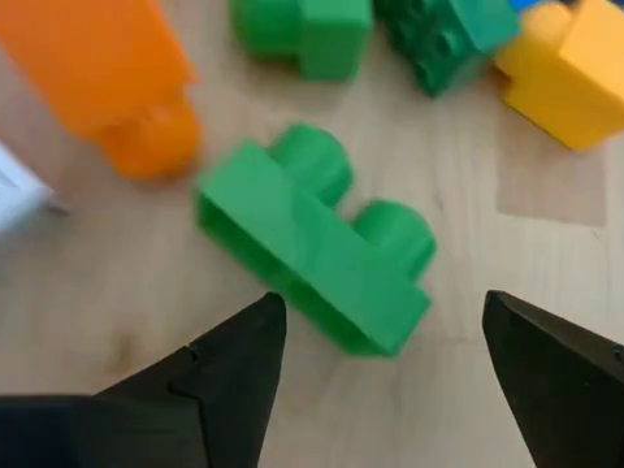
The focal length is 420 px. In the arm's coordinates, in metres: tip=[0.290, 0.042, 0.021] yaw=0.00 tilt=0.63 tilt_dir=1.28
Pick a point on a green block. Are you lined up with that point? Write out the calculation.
Green block: pixel (345, 267)
Where the gripper would land if lowered straight down: (383, 307)
Gap right in the image: about -0.011 m
Gap up in the image: about 0.009 m
Image right, in the arm's axes = (cos(yaw), sin(yaw)) = (cos(0.00), sin(0.00)) = (1.000, 0.000)
Image up, in the arm's axes = (-sin(yaw), cos(yaw)) = (0.000, 1.000)
Move = gap right * image right + gap up * image up = -0.011 * (1.000, 0.000) + 0.009 * (0.000, 1.000) = (-0.011, 0.009) m
Target = tip + move = (0.290, 0.042) + (-0.011, 0.009) = (0.279, 0.051) m
Length of the move = sqrt((-0.011)^2 + 0.009^2) = 0.014 m
Lined up (within 0.02 m)? 0.014 < 0.02, so yes
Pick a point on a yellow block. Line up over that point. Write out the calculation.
Yellow block: pixel (588, 63)
Where the gripper would land if lowered straight down: (383, 307)
Gap right in the image: about 0.068 m
Gap up in the image: about 0.078 m
Image right, in the arm's axes = (cos(yaw), sin(yaw)) = (cos(0.00), sin(0.00)) = (1.000, 0.000)
Image up, in the arm's axes = (-sin(yaw), cos(yaw)) = (0.000, 1.000)
Move = gap right * image right + gap up * image up = 0.068 * (1.000, 0.000) + 0.078 * (0.000, 1.000) = (0.068, 0.078) m
Target = tip + move = (0.290, 0.042) + (0.068, 0.078) = (0.358, 0.120) m
Length of the move = sqrt(0.068^2 + 0.078^2) = 0.103 m
Already lined up (within 0.02 m)? 0.103 >= 0.02, so no
